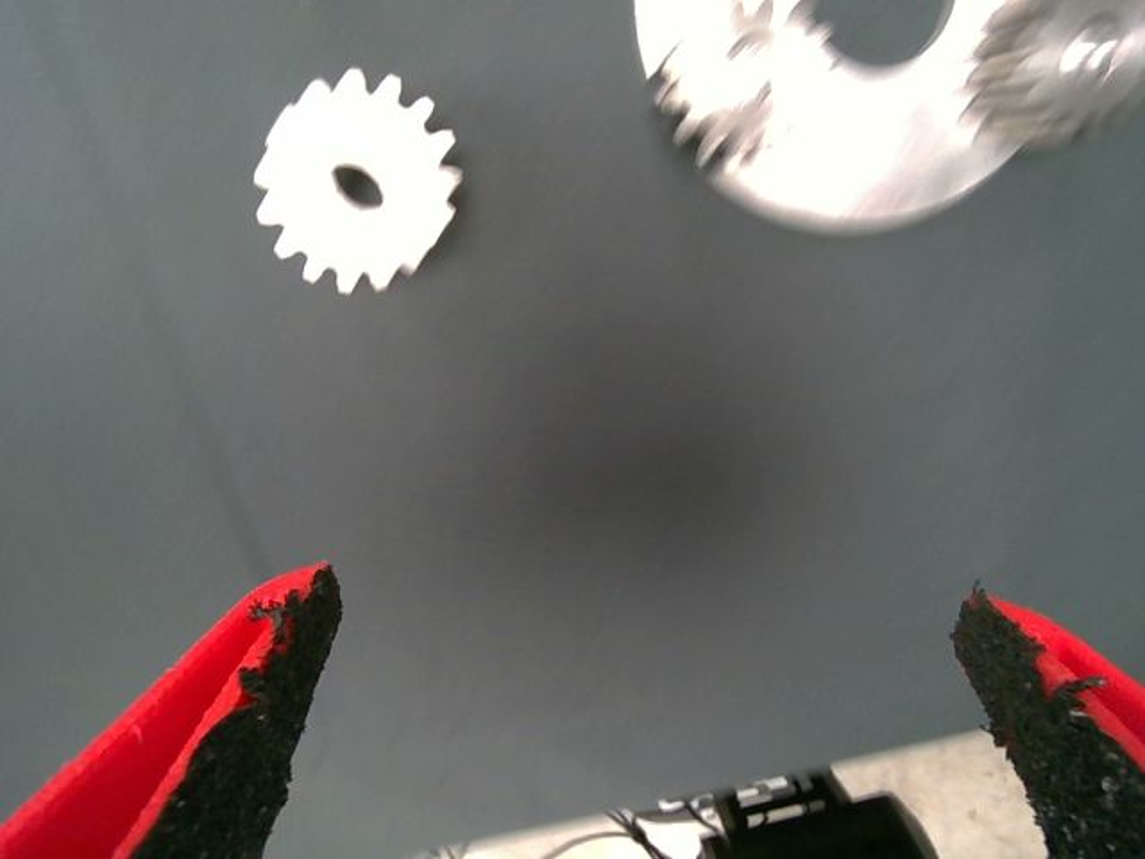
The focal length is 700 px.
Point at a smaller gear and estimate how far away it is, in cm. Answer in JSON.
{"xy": [351, 174], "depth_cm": 19.4}
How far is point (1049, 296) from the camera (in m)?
0.24
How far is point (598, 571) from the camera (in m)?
0.26
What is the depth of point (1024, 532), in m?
0.28
